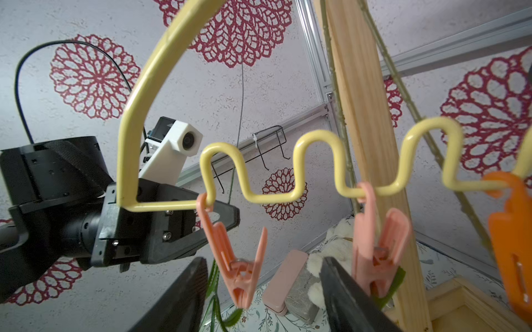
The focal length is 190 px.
Prompt: What depth does the camera see the pink clothespin near (375, 262) at? (Unit: mm)
Response: Roughly 107 millimeters from the viewpoint.

Prompt: Should you shift left or right to be lined up with the pink clothespin near (375, 262)?
Response: Hmm, right.

